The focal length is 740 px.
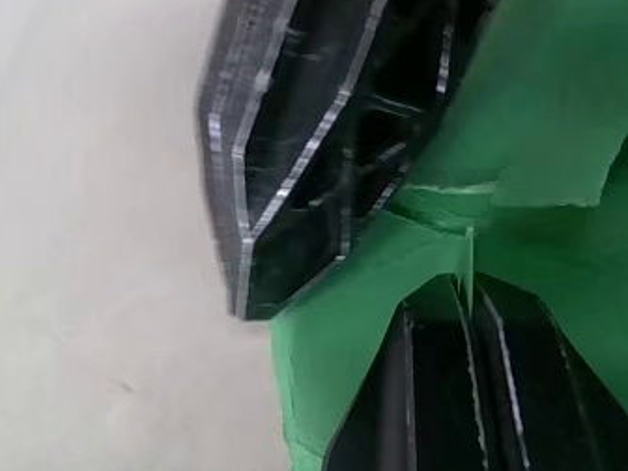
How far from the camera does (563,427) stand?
0.209 feet

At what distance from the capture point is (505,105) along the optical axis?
10.7cm

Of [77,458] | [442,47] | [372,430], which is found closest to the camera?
[372,430]

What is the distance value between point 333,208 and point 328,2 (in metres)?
0.026

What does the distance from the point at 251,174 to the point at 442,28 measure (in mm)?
30

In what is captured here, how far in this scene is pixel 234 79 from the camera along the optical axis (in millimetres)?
95

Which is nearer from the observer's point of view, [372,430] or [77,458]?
[372,430]

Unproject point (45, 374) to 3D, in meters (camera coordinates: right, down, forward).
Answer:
(-0.052, 0.027, 0.150)

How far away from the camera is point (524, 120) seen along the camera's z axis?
0.105 meters

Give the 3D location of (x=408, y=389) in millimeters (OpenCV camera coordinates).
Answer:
(9, 14, 67)

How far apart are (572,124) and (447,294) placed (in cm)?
3.5

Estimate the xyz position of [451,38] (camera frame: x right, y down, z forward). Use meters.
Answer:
(0.017, -0.025, 0.091)

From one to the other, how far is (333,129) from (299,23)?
1.3 cm

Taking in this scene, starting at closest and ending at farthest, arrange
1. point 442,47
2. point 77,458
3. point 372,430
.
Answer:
1. point 372,430
2. point 442,47
3. point 77,458

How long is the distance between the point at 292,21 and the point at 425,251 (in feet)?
0.122

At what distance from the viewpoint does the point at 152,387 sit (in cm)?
13.6

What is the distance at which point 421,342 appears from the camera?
73 millimetres

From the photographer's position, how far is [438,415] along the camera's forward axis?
2.52 inches

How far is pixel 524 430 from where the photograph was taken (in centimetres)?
6.4

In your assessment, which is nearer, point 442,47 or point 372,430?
point 372,430

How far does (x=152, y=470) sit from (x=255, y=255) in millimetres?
50

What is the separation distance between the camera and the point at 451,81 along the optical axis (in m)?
0.094
